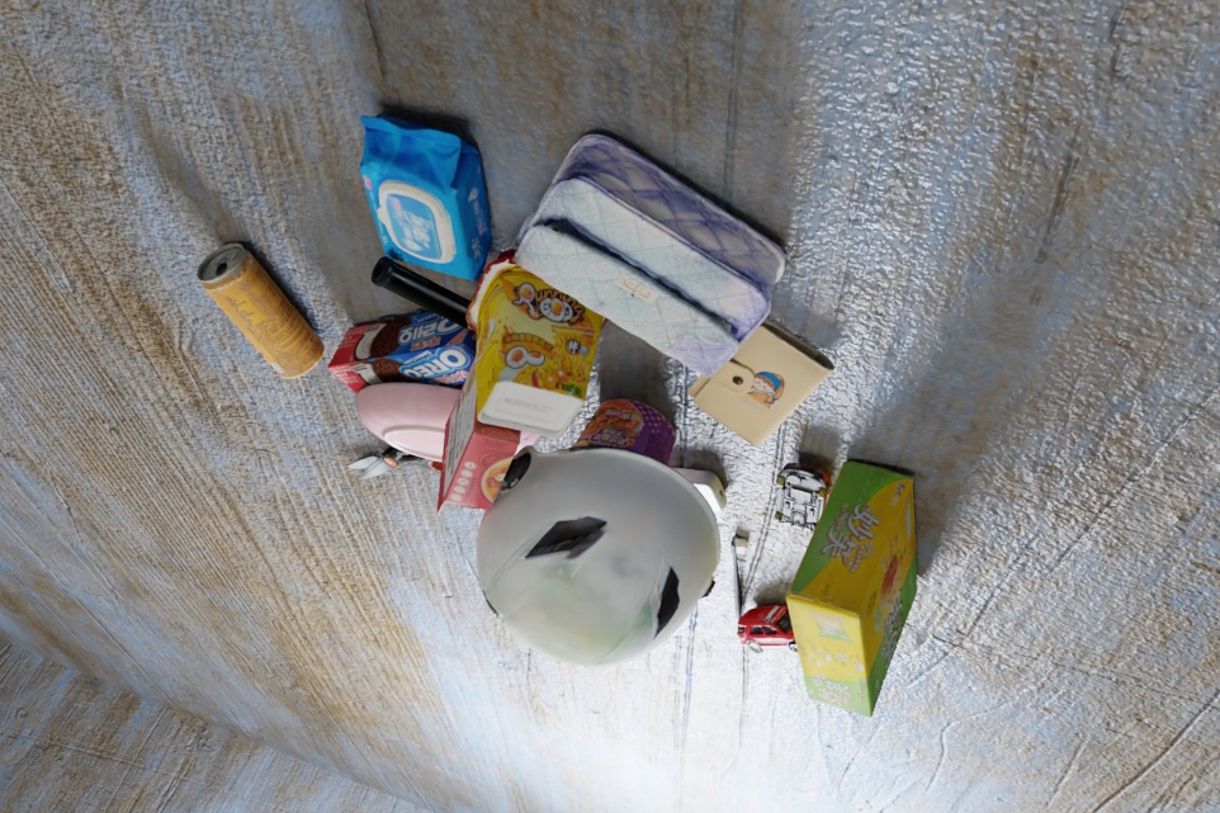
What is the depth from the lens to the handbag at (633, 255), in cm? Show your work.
Edges: (546, 189), (765, 322)
Actual span across the line of sight ~ 19.8 cm
Apparent span = sqrt((765 - 546)**2 + (322 - 189)**2) = 256 px
Focal length ~ 1160 px
Distance = focal length * actual span / apparent span = 1160 * 19.8 / 256 = 89.7 cm
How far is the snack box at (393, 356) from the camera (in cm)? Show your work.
Edges: (328, 363), (474, 355)
Actual span across the line of sight ~ 14.4 cm
Apparent span = sqrt((474 - 328)**2 + (363 - 355)**2) = 146 px
Distance = focal length * actual span / apparent span = 1160 * 14.4 / 146 = 114.4 cm
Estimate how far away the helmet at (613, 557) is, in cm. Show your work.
Edges: (476, 557), (720, 557)
Actual span across the line of sight ~ 22.4 cm
Apparent span = 720 - 476 = 244 px
Distance = focal length * actual span / apparent span = 1160 * 22.4 / 244 = 106.5 cm
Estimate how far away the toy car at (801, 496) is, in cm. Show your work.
Edges: (801, 464), (801, 527)
Actual span across the line of sight ~ 6.1 cm
Apparent span = 527 - 464 = 63 px
Distance = focal length * actual span / apparent span = 1160 * 6.1 / 63 = 112.3 cm
